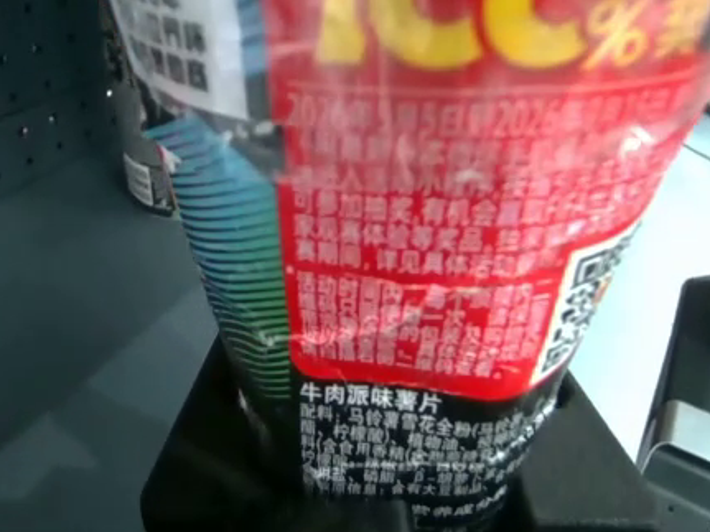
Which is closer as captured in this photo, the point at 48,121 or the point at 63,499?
the point at 63,499

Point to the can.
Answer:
[439, 214]

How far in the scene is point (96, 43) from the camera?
0.332 metres

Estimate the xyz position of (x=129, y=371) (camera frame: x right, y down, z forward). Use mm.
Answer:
(-116, 54, 271)

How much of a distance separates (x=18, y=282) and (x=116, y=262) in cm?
5.3

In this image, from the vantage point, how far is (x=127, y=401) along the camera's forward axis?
260 millimetres

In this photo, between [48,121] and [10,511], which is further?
[48,121]

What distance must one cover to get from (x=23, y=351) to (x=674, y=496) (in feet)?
1.475

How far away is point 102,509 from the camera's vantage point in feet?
0.728

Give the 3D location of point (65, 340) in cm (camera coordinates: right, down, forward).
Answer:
(-15.1, 3.9, 27.4)

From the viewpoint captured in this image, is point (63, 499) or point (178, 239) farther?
point (178, 239)

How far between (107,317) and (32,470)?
89 mm

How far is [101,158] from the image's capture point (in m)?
0.376

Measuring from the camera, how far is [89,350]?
274 mm

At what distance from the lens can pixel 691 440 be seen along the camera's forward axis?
41.4cm

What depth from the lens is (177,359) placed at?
0.284 m

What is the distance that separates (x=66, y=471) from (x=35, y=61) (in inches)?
8.89

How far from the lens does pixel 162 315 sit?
302 mm
